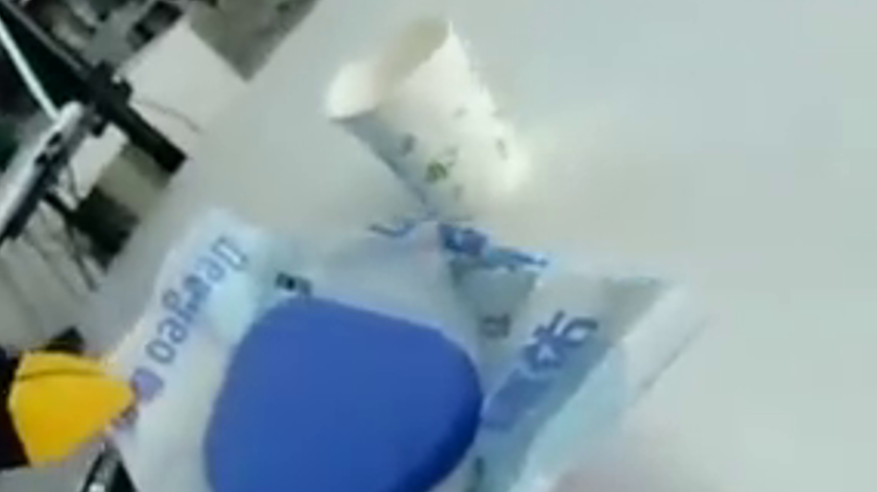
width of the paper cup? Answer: I'd estimate 0.057 m.
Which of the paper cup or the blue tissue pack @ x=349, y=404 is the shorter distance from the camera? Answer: The closer one is the blue tissue pack.
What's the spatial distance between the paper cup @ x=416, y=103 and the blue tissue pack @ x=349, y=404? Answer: About 0.143 m.
